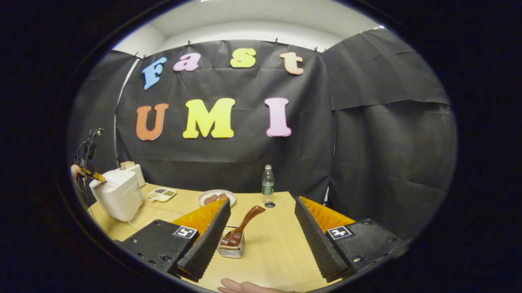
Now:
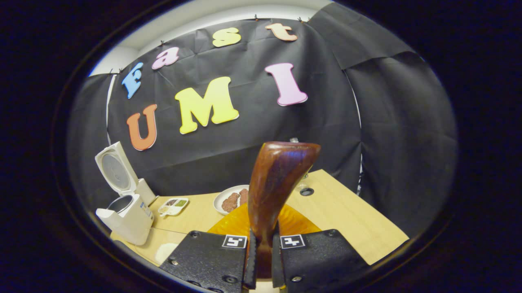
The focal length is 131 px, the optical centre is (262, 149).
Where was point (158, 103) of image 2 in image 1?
[170, 104]
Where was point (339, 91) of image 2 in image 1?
[322, 130]
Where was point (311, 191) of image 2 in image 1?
[273, 205]
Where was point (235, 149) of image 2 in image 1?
[223, 161]
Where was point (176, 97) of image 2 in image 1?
[187, 104]
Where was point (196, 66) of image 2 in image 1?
[210, 80]
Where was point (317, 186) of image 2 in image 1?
[279, 203]
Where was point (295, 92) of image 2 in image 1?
[282, 127]
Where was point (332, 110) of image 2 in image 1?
[310, 145]
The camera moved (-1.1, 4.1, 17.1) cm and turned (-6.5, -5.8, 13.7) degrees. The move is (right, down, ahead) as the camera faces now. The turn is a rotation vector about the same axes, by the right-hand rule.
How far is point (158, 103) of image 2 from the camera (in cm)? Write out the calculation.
Same point in image 1: (170, 104)
Lens distortion: too large to triangulate
Estimated depth ~ 57.7 cm
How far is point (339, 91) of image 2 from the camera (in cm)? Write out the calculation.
Same point in image 1: (322, 130)
Lens distortion: too large to triangulate
Estimated depth ~ 61.2 cm
